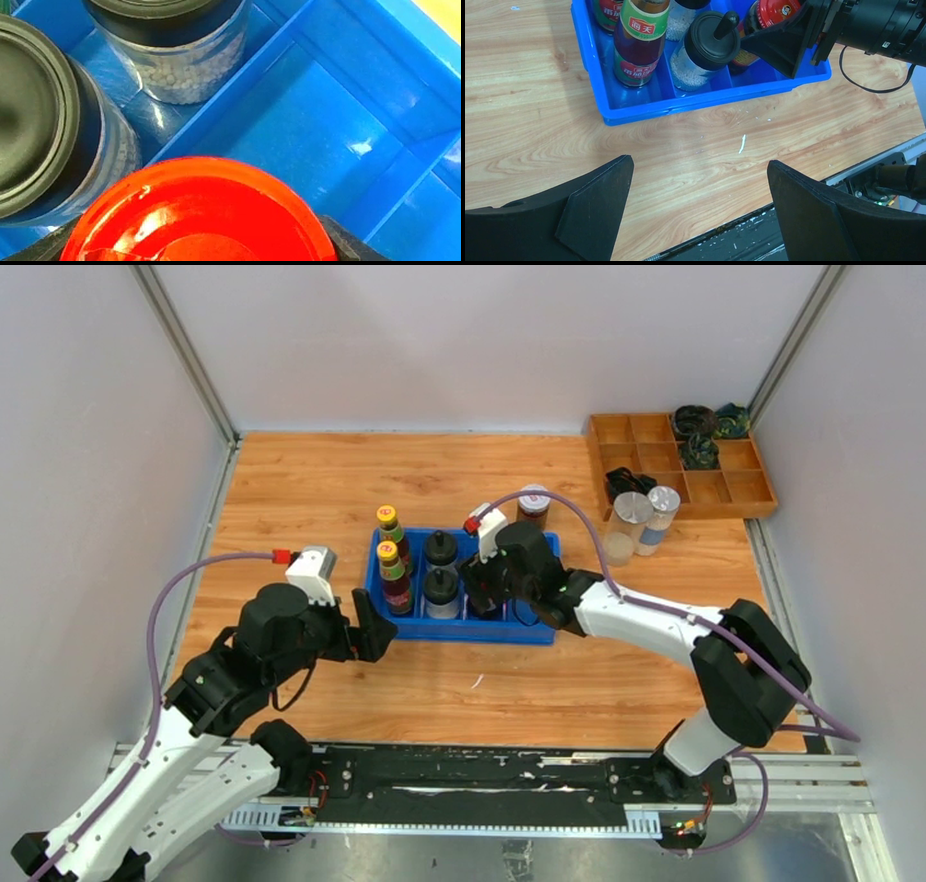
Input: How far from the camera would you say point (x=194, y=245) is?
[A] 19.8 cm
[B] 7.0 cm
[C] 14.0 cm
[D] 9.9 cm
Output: [D]
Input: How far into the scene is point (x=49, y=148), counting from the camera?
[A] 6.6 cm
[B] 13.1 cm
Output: [B]
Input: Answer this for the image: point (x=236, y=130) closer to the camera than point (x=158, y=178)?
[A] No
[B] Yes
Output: [A]
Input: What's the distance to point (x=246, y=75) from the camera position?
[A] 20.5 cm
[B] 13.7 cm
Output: [A]
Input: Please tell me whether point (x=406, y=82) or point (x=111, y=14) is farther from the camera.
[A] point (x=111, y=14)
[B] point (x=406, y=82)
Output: [B]
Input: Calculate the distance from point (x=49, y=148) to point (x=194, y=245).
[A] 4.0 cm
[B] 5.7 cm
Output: [B]
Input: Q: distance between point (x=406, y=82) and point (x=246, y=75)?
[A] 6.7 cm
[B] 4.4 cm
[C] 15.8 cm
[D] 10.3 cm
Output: [A]
